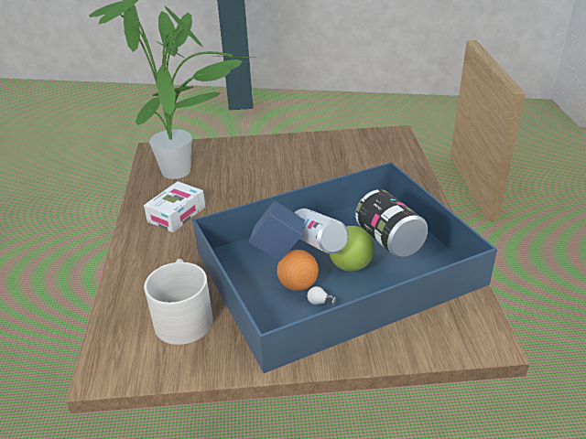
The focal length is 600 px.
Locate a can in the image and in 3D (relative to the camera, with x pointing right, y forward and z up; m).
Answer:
(391, 223), at (0.152, 0.922, -0.006)

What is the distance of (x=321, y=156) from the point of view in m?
1.318

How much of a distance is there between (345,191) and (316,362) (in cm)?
38.5

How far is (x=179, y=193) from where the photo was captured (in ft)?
3.755

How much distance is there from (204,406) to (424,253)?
3.466 ft

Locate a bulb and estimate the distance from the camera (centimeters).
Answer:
(320,296), 92.6 centimeters

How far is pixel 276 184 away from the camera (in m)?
1.235

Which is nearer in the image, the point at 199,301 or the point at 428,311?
the point at 199,301

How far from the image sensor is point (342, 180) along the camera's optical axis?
1.113 metres

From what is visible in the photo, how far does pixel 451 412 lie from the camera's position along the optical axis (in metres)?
1.770

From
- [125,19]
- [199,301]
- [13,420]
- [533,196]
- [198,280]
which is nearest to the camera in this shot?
[199,301]

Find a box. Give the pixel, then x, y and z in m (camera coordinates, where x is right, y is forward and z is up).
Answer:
(175, 206), at (-0.219, 1.110, 0.025)

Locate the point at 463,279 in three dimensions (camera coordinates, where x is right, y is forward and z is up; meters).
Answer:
(0.266, 0.930, -0.094)

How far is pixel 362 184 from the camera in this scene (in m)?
1.140

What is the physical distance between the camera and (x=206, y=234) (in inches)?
41.04

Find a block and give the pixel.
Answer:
[277,230]

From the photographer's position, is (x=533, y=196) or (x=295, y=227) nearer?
(x=295, y=227)

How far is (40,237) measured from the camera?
2531mm

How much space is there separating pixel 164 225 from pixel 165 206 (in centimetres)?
3.6

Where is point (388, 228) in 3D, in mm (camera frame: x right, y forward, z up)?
(148, 923, -13)

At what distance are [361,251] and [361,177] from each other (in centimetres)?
21.7
